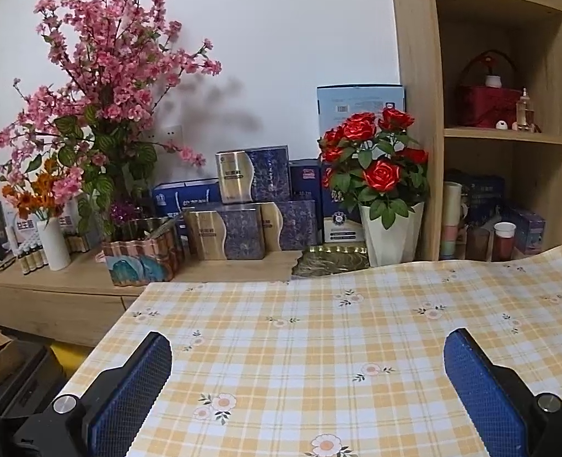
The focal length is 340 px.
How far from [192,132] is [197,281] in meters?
0.547

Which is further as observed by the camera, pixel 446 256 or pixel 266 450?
pixel 446 256

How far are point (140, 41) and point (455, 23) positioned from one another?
1.081 m

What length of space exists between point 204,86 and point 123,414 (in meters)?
1.183

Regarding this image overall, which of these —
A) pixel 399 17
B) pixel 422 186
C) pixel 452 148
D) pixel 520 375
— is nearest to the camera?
pixel 520 375

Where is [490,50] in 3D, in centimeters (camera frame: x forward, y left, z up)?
(82.6, -66.0, 58.1)

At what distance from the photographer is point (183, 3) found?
39.36 inches

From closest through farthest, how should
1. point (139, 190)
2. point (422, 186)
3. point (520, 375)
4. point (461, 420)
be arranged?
1. point (461, 420)
2. point (520, 375)
3. point (422, 186)
4. point (139, 190)

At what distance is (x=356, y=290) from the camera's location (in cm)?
75.6

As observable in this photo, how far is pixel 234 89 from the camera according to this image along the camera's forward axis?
42.86 inches

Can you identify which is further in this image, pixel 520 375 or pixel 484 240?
pixel 484 240

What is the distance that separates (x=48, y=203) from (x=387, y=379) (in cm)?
120.0

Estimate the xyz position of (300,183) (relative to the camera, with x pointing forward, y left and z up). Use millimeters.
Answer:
(1053, -59, 139)

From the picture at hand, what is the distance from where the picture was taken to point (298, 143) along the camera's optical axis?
111.7 cm

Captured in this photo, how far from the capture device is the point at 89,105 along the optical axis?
92.1 cm

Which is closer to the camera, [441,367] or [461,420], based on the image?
[461,420]

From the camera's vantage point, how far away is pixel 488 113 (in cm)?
83.3

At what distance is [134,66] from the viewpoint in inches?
33.65

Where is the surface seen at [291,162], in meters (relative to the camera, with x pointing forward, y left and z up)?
(1.104, -0.032, 0.218)

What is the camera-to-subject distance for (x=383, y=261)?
0.859m

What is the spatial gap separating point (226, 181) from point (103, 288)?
516 millimetres

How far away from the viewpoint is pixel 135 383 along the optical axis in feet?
0.275

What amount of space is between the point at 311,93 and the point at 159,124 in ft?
1.842
